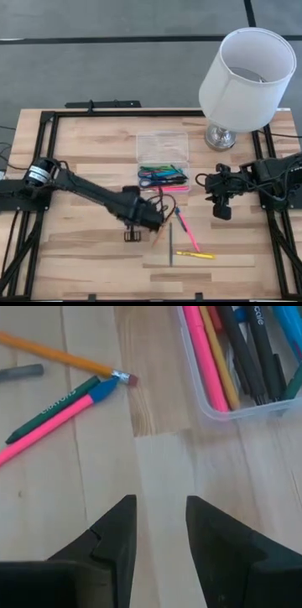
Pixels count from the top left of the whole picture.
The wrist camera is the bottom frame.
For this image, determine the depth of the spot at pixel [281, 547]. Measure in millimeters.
around 67mm
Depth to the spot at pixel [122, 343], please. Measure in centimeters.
around 22.5cm
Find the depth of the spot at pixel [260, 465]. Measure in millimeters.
around 204mm
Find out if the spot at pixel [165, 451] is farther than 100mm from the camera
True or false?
true
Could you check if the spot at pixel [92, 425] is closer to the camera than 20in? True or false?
true
